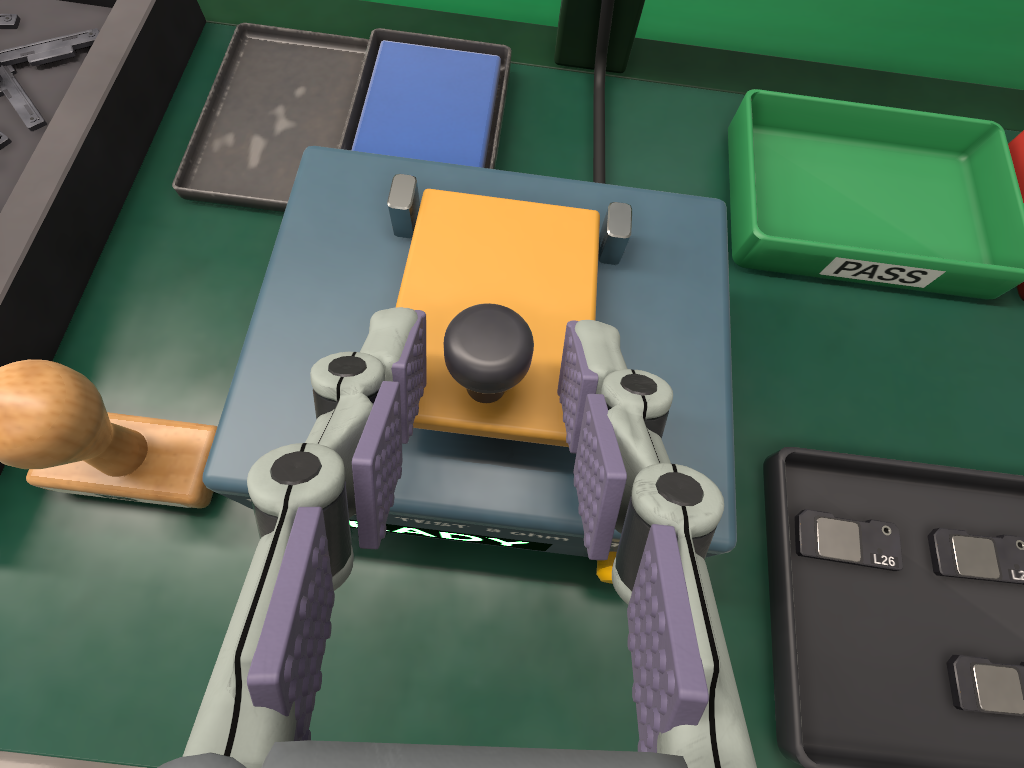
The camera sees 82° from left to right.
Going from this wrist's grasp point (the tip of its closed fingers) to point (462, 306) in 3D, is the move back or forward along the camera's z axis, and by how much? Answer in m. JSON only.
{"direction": "forward", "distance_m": 0.034}

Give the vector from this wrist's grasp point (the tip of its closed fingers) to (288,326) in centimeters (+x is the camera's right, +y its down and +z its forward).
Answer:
(-6.7, -2.0, 4.8)

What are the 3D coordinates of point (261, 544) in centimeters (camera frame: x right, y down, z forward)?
(-3.9, 2.5, 9.0)

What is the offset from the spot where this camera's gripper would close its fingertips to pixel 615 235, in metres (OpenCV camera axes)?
(0.038, -0.050, 0.049)

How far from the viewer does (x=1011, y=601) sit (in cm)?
22.6

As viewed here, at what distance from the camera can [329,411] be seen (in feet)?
0.39

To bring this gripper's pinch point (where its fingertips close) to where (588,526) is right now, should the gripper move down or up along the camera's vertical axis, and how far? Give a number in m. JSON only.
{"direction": "down", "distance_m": 0.026}

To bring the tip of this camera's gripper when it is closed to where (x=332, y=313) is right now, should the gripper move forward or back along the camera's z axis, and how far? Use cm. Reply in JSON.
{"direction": "forward", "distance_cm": 5.1}

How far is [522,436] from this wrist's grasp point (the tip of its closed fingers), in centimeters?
2.3

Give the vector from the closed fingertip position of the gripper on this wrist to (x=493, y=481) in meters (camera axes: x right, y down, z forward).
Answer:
(-0.001, 0.028, 0.034)

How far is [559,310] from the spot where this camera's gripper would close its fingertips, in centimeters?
4.6

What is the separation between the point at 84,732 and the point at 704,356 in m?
0.24

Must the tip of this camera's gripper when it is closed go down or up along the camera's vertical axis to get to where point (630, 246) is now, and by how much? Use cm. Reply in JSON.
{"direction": "up", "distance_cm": 5.0}

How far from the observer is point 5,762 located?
0.81 meters

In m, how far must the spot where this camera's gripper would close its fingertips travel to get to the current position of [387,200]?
0.09

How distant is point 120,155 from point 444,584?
9.38 inches

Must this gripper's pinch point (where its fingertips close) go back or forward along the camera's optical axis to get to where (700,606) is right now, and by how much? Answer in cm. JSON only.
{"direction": "back", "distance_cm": 6.1}

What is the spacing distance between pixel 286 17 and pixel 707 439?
31.9 centimetres

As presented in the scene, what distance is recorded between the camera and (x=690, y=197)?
0.22m

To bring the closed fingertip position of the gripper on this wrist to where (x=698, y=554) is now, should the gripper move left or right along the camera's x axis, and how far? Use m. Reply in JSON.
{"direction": "right", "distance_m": 0.035}
